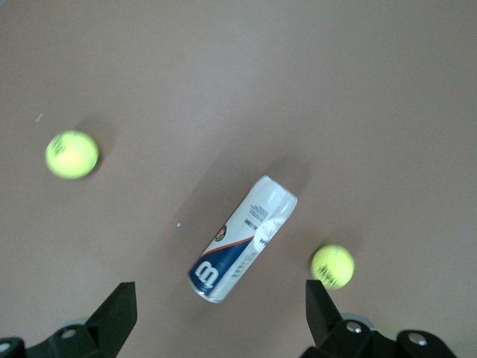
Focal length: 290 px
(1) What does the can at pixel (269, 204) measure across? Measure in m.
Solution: Approximately 0.072 m.
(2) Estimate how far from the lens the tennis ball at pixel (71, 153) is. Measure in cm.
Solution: Its depth is about 41.8 cm.
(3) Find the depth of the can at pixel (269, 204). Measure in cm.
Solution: It's about 43.9 cm away.
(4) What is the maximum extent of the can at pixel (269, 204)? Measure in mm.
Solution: around 213 mm
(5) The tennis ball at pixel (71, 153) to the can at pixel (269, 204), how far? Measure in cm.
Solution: Looks like 30.1 cm.
